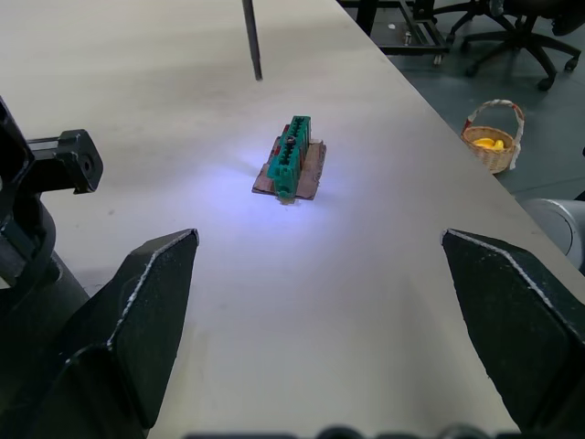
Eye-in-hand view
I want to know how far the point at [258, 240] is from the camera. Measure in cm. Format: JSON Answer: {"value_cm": 14.1}
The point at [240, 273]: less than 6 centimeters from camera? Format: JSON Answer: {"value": false}
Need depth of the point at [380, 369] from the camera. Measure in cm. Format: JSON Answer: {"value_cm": 10.3}
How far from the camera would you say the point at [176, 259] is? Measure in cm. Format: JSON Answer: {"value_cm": 8.6}
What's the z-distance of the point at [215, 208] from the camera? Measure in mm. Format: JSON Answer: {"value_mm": 155}
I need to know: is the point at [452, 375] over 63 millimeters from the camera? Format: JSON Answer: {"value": true}
